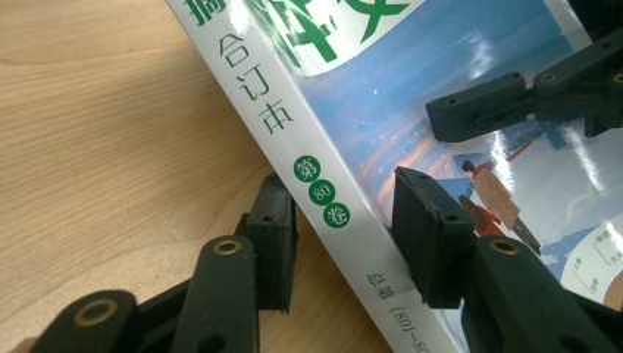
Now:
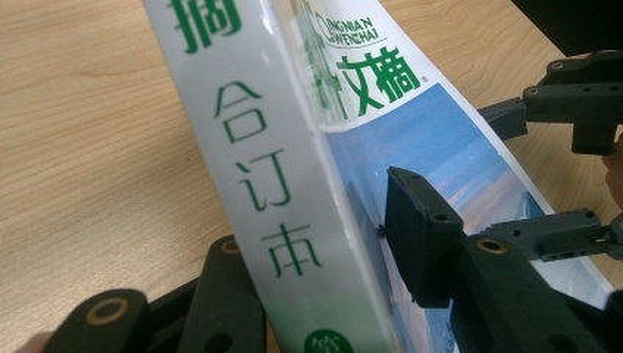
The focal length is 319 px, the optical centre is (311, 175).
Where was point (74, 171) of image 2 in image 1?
out of view
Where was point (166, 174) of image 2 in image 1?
[89, 164]
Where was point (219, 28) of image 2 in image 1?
moved
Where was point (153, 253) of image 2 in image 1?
[64, 249]
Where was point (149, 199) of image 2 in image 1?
[65, 190]
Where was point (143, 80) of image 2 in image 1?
[72, 70]
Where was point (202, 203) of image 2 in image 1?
[128, 195]
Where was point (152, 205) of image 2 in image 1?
[68, 196]
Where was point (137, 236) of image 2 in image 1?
[46, 230]
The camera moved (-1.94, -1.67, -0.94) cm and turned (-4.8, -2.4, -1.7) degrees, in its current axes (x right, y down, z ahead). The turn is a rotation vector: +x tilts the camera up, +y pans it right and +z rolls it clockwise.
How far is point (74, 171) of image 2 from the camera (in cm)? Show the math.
Same point in image 1: out of view, so can't triangulate
Depth by eye ≈ 12.4 cm
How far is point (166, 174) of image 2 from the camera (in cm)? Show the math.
Same point in image 1: (89, 164)
Lens distortion: small
Corrected for the turn = (89, 164) rotated by (4.8, 2.4, 1.7) degrees = (108, 132)
Shift in x = 108 - 166 = -58 px
Pixels from centre = 108 - 311 = -203 px
Depth = (focal length × move right - pixels from centre × move ahead) / shift = (319 × (-1.94) - (-203) × (-0.94)) / (-58) = (-618.86 - 190.82) / (-58) = -809.68 / (-58) = 14.0 cm
